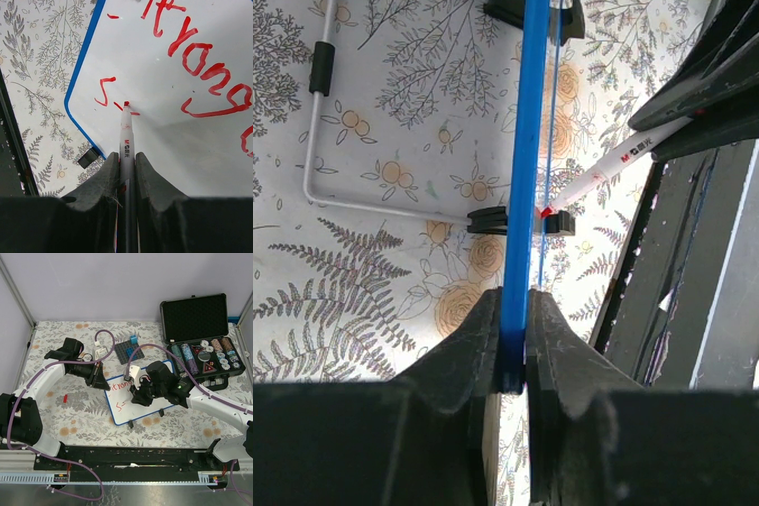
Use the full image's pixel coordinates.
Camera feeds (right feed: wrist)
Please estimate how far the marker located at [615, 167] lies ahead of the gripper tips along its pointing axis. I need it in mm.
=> 80 mm.
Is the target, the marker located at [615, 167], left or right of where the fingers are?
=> Right.
